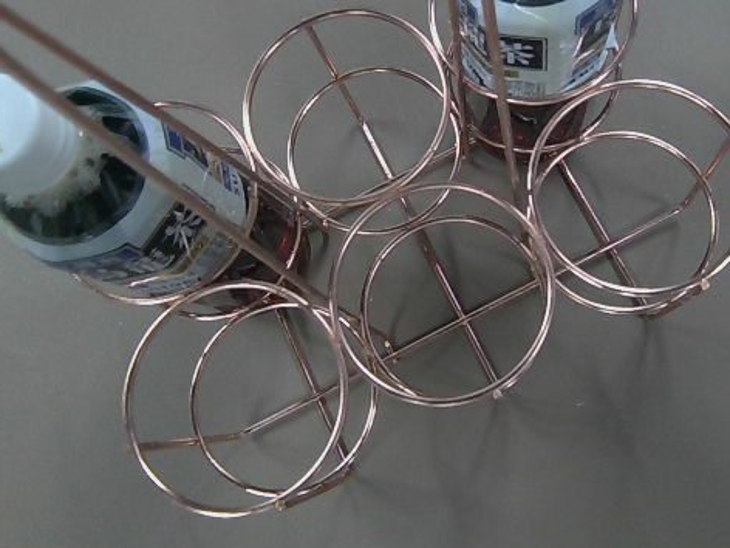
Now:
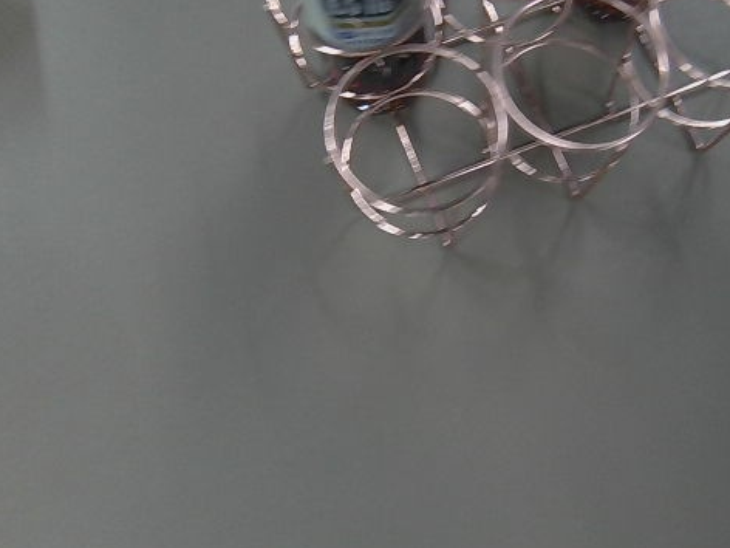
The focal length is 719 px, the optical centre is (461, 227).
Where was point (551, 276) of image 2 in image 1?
[476, 496]
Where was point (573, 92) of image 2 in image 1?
[487, 257]
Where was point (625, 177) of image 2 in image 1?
[558, 359]
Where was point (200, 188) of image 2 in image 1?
[61, 421]
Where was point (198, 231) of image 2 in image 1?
[61, 475]
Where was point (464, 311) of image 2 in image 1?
out of view
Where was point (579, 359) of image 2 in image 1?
out of view
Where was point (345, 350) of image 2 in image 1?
out of view
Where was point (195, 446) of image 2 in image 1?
out of view
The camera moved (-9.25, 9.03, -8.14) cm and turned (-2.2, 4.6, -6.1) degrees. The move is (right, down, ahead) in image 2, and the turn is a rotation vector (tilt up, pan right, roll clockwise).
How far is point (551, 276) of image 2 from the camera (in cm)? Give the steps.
Match in image 1: (476, 496)
Lens distortion: small
Corrected for the turn = (476, 496) rotated by (2.2, -4.6, 6.1) degrees = (392, 463)
Disparity in y = 463 − 276 = 187 px
Pixels from centre = 463 − 227 = 236 px
Depth = (focal length × move down − pixels from centre × move ahead) ÷ disparity = (719 × 9.03 − 236 × (-8.14)) ÷ 187 = (6492.57 − (-1921.04)) ÷ 187 = 8413.61 ÷ 187 = 45.0 cm
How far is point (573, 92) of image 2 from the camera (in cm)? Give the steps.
Match in image 1: (487, 257)
Lens distortion: small
Corrected for the turn = (487, 257) rotated by (2.2, -4.6, 6.1) degrees = (427, 229)
Disparity in x = 427 − 573 = -146 px
Pixels from centre = 427 − 461 = -34 px
Depth = (focal length × move right − pixels from centre × move ahead) ÷ disparity = (719 × (-9.25) − (-34) × (-8.14)) ÷ (-146) = (-6650.75 − 276.76) ÷ (-146) = -6927.51 ÷ (-146) = 47.4 cm
